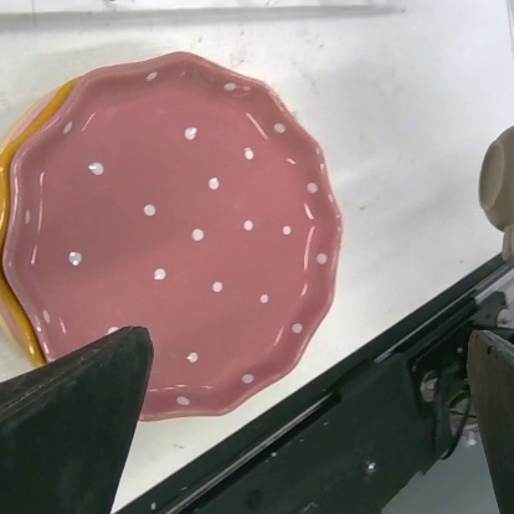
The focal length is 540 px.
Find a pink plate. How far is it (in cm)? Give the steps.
Pixel: (173, 230)
Edges: (27, 140), (318, 324)
Apparent span = √((318 - 27)² + (324 - 140)²) = 344 px
Actual span ≈ 19.4 cm
Distance from the camera = focal length · actual span / apparent span = 540 · 19.4 / 344 = 30.5 cm
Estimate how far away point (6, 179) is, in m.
0.236
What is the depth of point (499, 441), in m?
0.120
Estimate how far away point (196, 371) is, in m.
0.313
